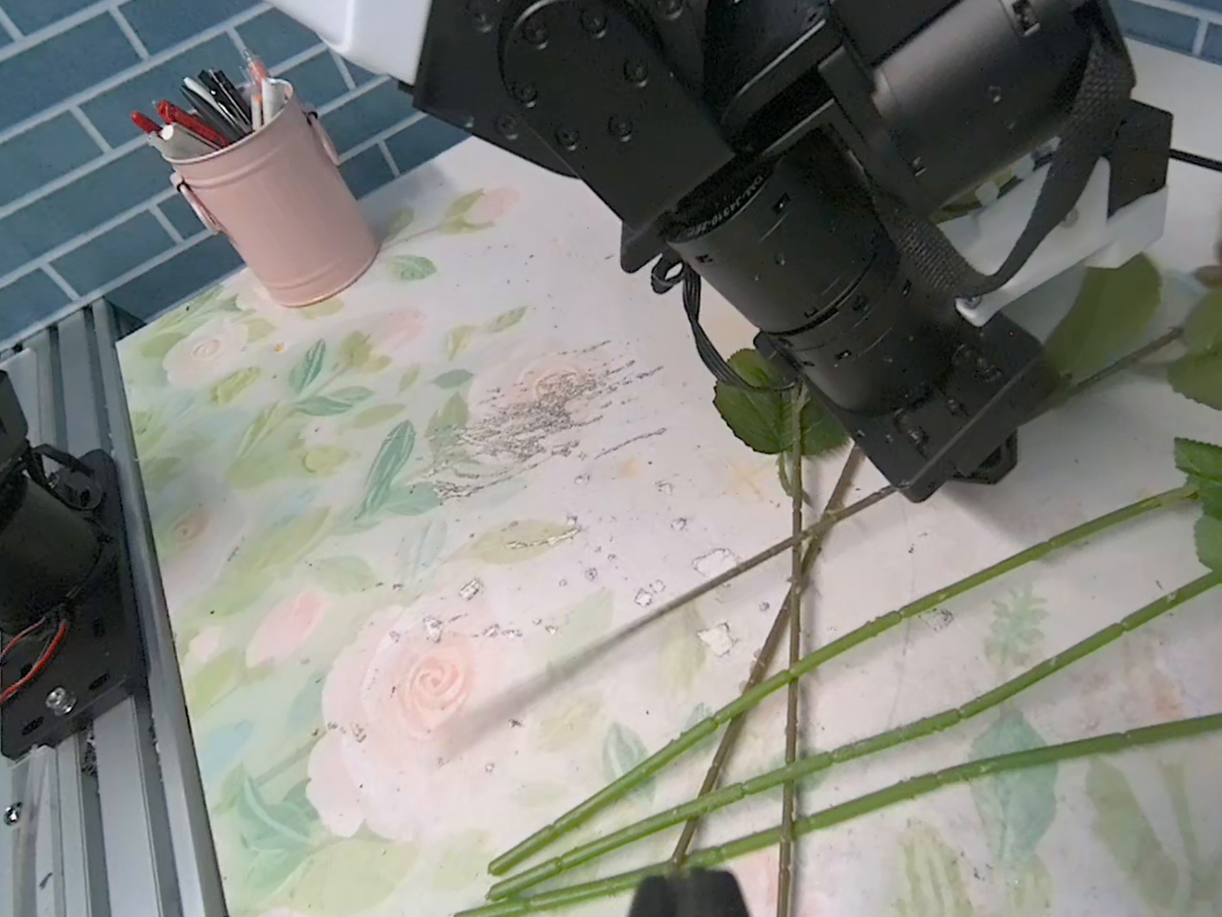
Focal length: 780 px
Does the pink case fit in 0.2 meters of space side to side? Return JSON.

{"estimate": true}

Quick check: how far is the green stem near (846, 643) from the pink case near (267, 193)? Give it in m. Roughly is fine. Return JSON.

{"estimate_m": 0.46}

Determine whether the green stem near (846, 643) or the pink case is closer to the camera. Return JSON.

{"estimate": "green stem"}

